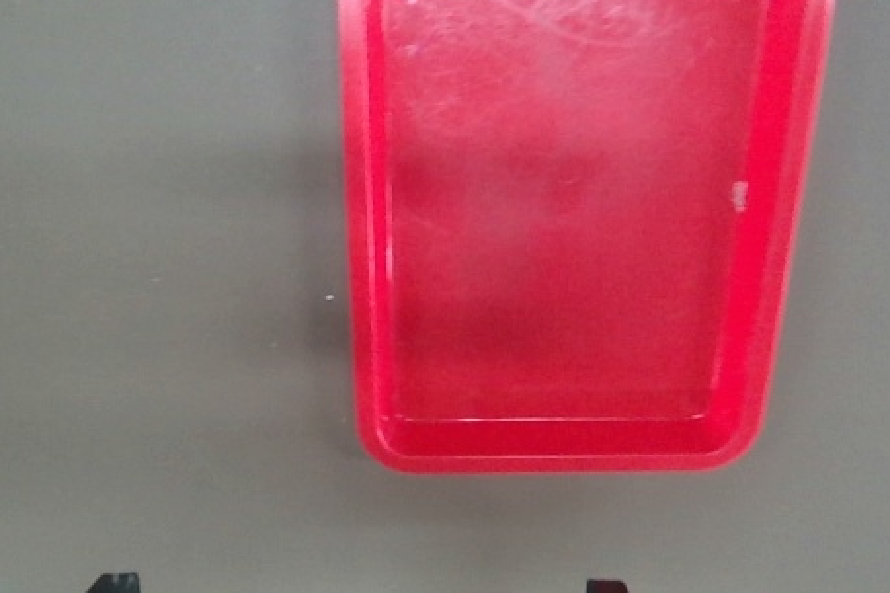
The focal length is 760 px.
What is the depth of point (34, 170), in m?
0.461
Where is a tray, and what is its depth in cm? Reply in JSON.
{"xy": [578, 92], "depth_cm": 44.0}
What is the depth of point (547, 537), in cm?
55.5
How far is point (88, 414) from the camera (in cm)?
52.2
